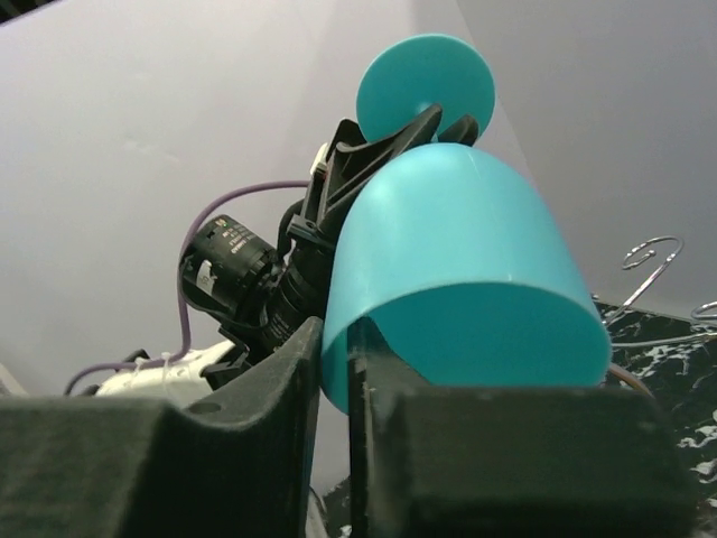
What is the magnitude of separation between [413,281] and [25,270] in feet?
2.631

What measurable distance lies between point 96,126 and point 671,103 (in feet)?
2.863

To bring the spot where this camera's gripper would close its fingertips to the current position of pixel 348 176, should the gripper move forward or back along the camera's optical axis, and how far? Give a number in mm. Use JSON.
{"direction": "forward", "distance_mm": 114}

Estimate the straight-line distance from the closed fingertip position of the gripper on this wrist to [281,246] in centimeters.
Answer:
17.6

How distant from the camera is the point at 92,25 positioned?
26.81 inches

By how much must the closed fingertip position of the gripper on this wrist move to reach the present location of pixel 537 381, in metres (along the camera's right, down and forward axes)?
(0.072, 0.022, 0.008)

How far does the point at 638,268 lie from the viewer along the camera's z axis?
0.829 meters

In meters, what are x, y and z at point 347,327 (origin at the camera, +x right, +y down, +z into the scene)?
(-0.003, 0.015, 0.123)

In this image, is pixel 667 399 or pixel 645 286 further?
pixel 645 286

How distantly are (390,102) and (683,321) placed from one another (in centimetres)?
78.6

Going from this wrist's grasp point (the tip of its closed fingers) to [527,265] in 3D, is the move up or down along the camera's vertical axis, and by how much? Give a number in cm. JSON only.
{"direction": "up", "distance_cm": 1.9}

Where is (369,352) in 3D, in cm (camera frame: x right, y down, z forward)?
(0.2, 1.9, 10.5)

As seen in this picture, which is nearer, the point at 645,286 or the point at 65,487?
the point at 65,487

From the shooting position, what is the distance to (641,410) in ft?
0.111

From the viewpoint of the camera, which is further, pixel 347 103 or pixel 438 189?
pixel 347 103

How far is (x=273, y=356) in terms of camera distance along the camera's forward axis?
0.335 feet

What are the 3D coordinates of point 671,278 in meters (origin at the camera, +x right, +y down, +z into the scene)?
(0.556, 0.009, 0.776)

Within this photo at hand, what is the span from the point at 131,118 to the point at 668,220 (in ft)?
2.953

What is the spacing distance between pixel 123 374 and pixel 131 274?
0.349 meters

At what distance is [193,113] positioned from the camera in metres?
0.737

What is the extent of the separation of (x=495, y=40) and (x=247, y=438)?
94.8cm

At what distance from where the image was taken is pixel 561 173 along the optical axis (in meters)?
0.867

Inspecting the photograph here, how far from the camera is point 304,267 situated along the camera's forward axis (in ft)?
0.928

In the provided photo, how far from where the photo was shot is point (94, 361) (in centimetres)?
74.0

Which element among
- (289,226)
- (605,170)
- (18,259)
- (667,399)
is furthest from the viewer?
(605,170)

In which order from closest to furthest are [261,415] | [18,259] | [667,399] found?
[261,415] → [667,399] → [18,259]

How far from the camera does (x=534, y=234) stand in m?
0.125
